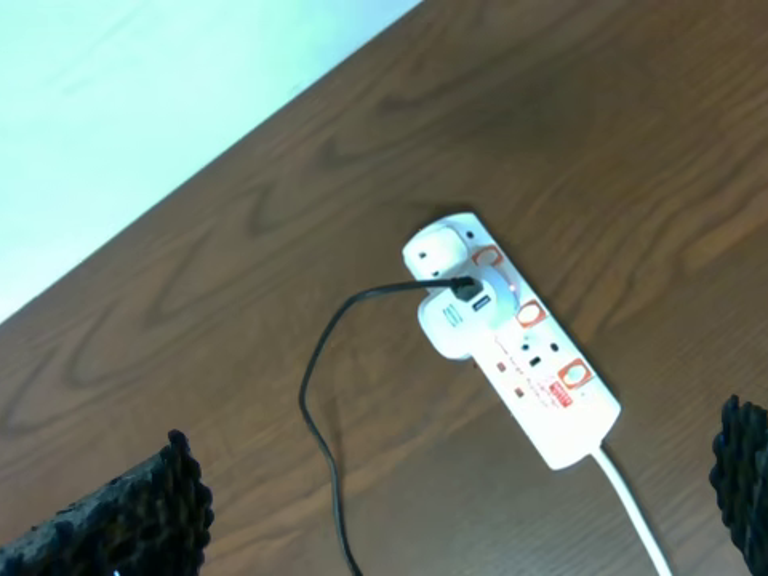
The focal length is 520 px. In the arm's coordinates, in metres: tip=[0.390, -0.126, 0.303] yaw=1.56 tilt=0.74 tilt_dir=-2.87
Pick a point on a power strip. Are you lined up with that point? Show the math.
Power strip: at (487, 320)
Going straight down, the gripper lands at: (542, 443)
Gap right in the image ≈ -0.032 m
Gap up in the image ≈ 0.083 m
Image right, in the arm's axes = (cos(yaw), sin(yaw)) = (cos(1.56), sin(1.56)) = (0.011, 1.000)
Image up, in the arm's axes = (-sin(yaw), cos(yaw)) = (-1.000, 0.011)
Move = gap right × image right + gap up × image up = -0.032 × (0.011, 1.000) + 0.083 × (-1.000, 0.011) = (-0.083, -0.031) m
Goal = tip + move = (0.390, -0.126) + (-0.083, -0.031) = (0.307, -0.157) m
Distance to move = √((-0.083)² + (-0.031)²) = 0.089 m
Lined up (within 0.02 m)? 0.089 ≥ 0.02, so no
